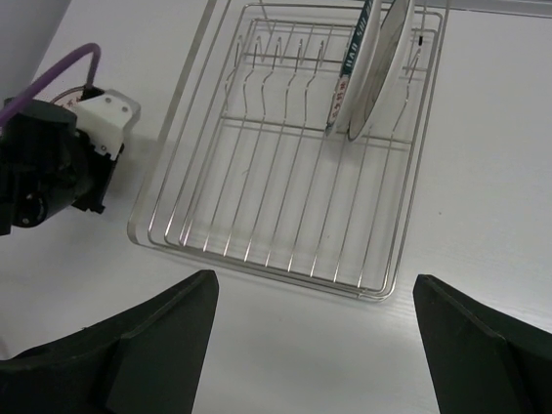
Right now, the plate located at (396,30) is 32.2cm from the gripper tips.
